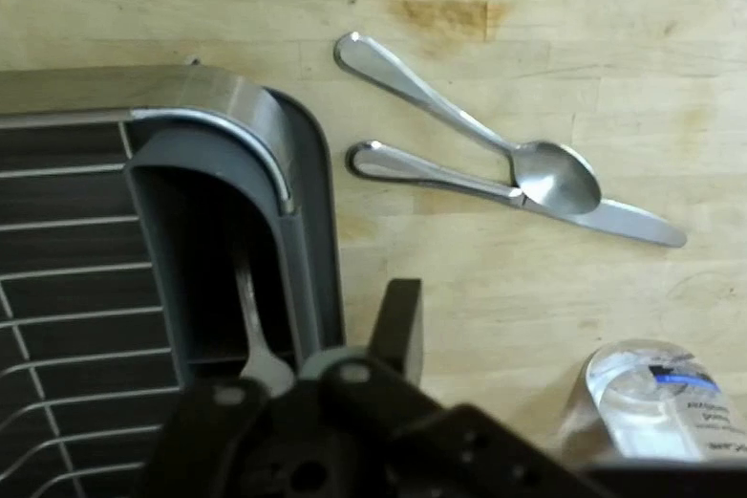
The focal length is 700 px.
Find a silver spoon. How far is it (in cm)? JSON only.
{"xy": [552, 172], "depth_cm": 46.8}
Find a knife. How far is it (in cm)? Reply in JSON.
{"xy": [378, 162], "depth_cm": 44.2}
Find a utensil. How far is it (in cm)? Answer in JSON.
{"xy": [260, 358], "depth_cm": 32.5}
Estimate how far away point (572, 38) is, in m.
0.429
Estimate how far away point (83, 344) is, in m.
0.424
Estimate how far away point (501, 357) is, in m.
0.540
